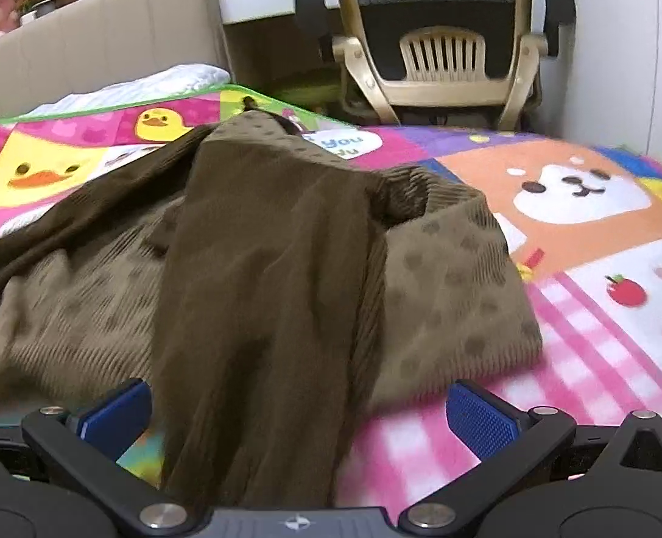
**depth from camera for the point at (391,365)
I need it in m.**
0.192 m.

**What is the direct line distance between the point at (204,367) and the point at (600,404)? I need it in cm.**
17.5 cm.

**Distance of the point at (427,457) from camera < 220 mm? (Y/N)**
Y.

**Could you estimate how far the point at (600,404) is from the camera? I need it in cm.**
17.5 cm.

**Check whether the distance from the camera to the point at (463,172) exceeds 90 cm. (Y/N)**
N.

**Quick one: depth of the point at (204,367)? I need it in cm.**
16.7 cm.

